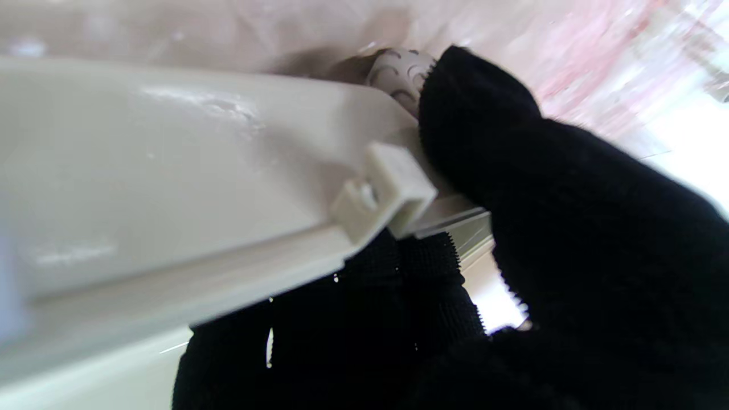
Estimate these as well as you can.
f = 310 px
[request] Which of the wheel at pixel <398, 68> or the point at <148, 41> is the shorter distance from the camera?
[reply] point at <148, 41>
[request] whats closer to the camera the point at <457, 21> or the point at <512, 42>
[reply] point at <457, 21>
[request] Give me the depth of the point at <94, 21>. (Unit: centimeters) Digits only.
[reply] 6.4
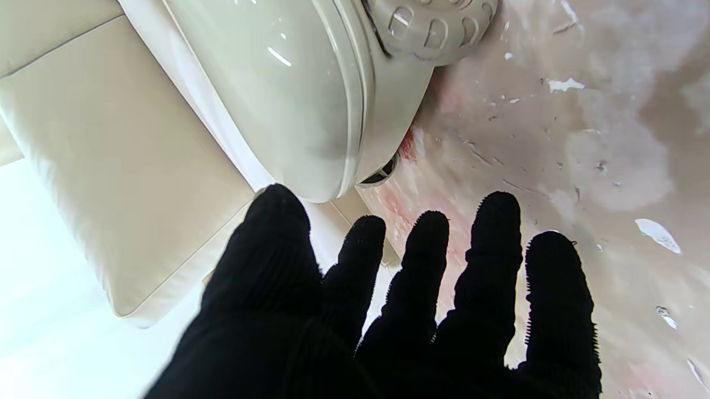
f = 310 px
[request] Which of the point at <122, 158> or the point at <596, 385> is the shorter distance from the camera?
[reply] point at <596, 385>
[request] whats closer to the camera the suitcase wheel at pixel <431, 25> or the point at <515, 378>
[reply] point at <515, 378>
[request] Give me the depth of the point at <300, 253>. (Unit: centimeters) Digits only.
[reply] 7.1
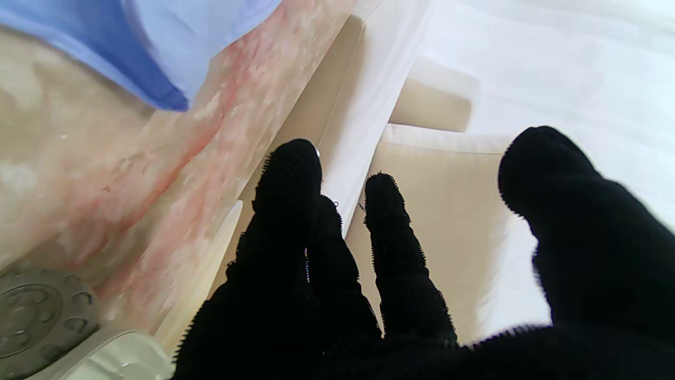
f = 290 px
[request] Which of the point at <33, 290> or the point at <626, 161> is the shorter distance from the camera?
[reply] point at <33, 290>
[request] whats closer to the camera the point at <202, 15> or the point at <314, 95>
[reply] point at <202, 15>
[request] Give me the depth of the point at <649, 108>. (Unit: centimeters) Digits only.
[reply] 45.6
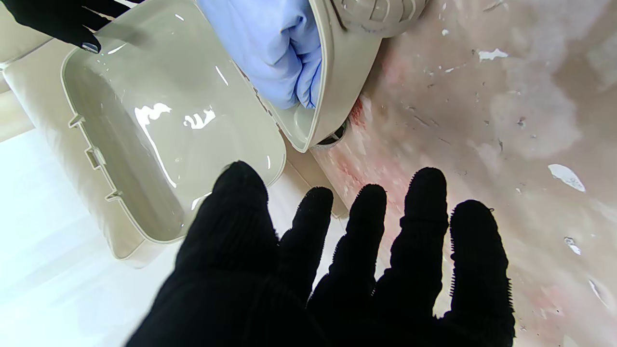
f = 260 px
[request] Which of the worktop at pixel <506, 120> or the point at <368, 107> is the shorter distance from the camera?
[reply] worktop at pixel <506, 120>
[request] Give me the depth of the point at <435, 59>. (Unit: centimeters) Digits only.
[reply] 15.8
